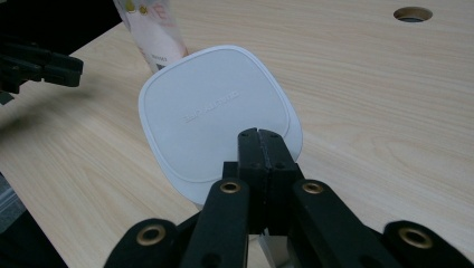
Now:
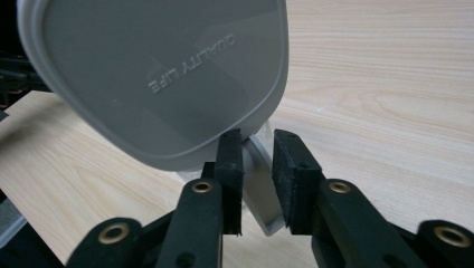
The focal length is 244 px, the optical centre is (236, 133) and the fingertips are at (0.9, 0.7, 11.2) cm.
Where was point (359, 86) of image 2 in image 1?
[372, 128]
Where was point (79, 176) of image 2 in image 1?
[89, 179]
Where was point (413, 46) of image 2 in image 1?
[427, 94]
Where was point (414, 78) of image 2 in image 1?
[425, 129]
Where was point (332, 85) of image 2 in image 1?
[347, 123]
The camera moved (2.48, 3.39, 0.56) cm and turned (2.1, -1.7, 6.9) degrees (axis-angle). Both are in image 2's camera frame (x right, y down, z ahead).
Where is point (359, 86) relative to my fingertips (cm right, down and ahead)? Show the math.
In image 1: (372, 128)
Lens distortion: small
Without the rotation = (372, 128) rotated by (-2.1, 1.7, -6.9) degrees = (380, 120)
Parallax in y = 120 - 86 = 34 px
Pixels from centre = 120 - 133 = -13 px
Depth = (focal length * move down - pixels from centre * move ahead) / parallax = (244 * 3.39 - (-13) * 0.56) / 34 = (827.16 - (-7.28)) / 34 = 834.44 / 34 = 24.5 cm
Right of the camera = (x - centre x) * depth / focal length = (359 - 236) * 24.5 / 244 = 12.4 cm
Down from the camera = (y - centre y) * depth / focal length = (86 - 133) * 24.5 / 244 = -4.7 cm
From the fingertips = (right, down, depth) - fingertips = (12.4, -4.7, 24.5) - (0.9, 0.7, 11.2) = (11.5, -5.4, 13.3) cm
Is that point where the fingertips would close? no
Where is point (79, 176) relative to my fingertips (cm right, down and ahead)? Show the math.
In image 1: (89, 179)
Lens distortion: small
Without the rotation = (89, 179) rotated by (-2.1, 1.7, -6.9) degrees = (104, 204)
Parallax in y = 204 - 176 = 28 px
Pixels from centre = 204 - 133 = 71 px
Depth = (focal length * move down - pixels from centre * move ahead) / parallax = (244 * 3.39 - 71 * 0.56) / 28 = (827.16 - 39.76) / 28 = 787.4 / 28 = 28.1 cm
Right of the camera: about -18.3 cm
Down from the camera: about 5.0 cm
From the fingertips = (right, down, depth) - fingertips = (-18.3, 5.0, 28.1) - (0.9, 0.7, 11.2) = (-19.2, 4.3, 16.9) cm
Is that point where the fingertips would close? no
